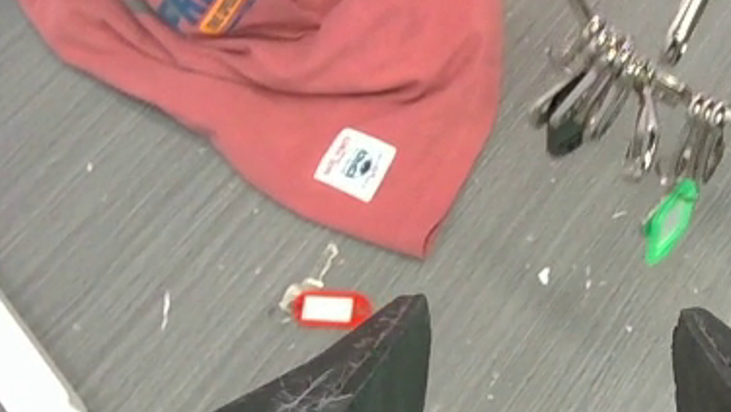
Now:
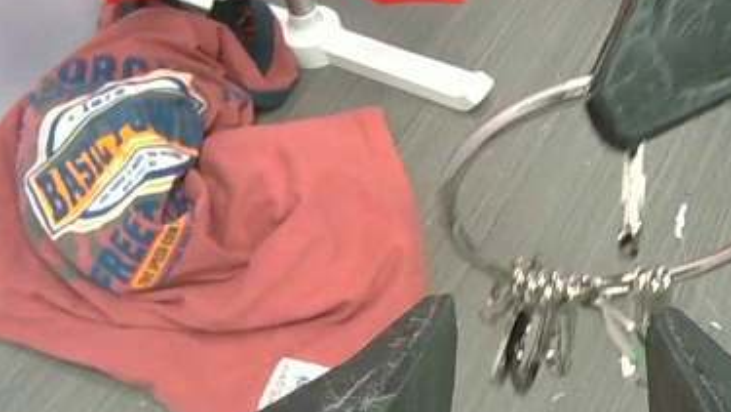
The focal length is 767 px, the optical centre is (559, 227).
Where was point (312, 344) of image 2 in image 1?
[376, 119]
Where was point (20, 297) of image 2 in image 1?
[87, 23]
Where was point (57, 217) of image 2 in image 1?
out of view
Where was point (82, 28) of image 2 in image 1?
out of view
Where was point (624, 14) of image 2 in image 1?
moved
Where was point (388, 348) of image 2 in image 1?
on the gripper
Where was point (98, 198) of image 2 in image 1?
out of view
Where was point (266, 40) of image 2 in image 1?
out of view
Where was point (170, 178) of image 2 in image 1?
out of view
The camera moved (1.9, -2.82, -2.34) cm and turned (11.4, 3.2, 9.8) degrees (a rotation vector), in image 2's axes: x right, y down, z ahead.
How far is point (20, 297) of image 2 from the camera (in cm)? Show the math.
In image 1: (87, 23)
Lens distortion: too large to triangulate
Depth ~ 54.7 cm
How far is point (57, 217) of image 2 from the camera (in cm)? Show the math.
In image 1: out of view, so can't triangulate
Depth ~ 55.3 cm
